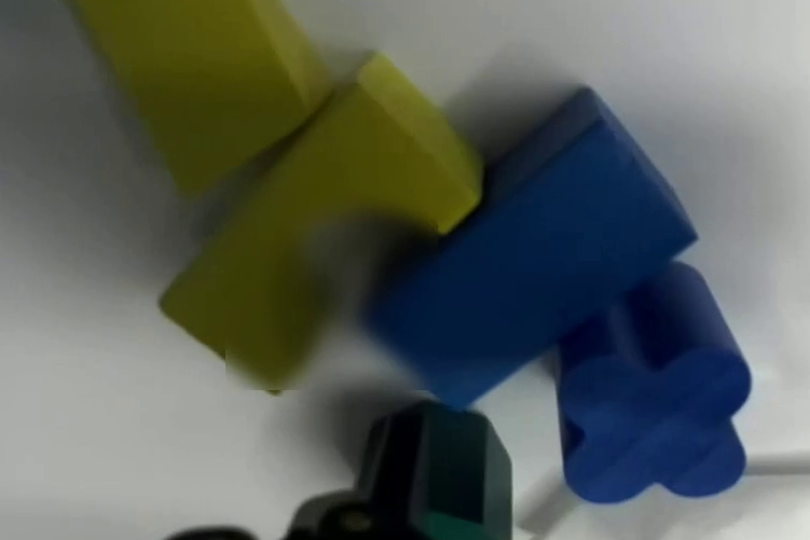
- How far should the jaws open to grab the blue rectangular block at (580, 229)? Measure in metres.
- It's about 0.027 m across.
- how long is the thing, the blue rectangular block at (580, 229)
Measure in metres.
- 0.056 m end to end.
